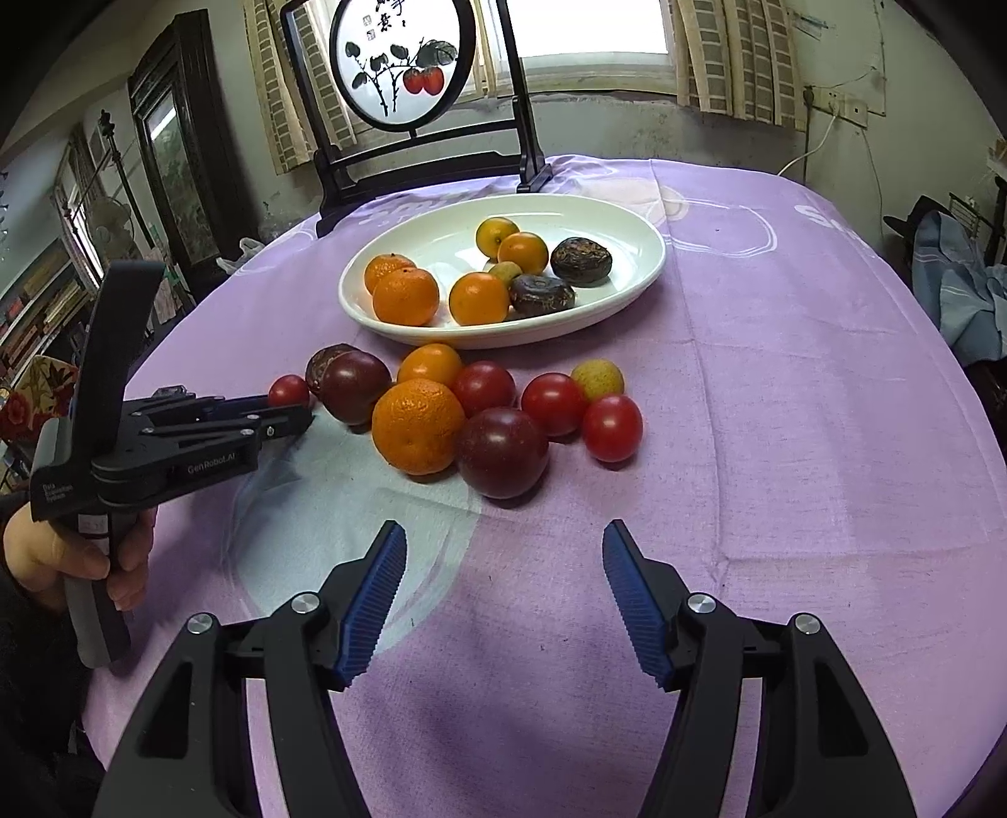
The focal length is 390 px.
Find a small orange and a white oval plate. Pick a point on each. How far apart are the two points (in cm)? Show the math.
Small orange: pixel (417, 418), depth ≈ 16.3 cm
White oval plate: pixel (438, 240), depth ≈ 34.7 cm
Gap across the image ≈ 18.4 cm
Depth gap = 34.7 - 16.3 = 18.4 cm
Total distance = sqrt(gap across the image^2 + depth gap^2) = sqrt(18.4^2 + 18.4^2) = 26.0 cm
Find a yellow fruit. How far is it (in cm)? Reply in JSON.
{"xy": [596, 376], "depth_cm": 17.9}
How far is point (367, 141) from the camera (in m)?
0.966
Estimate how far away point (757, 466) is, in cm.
15.1
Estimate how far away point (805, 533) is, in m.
0.123
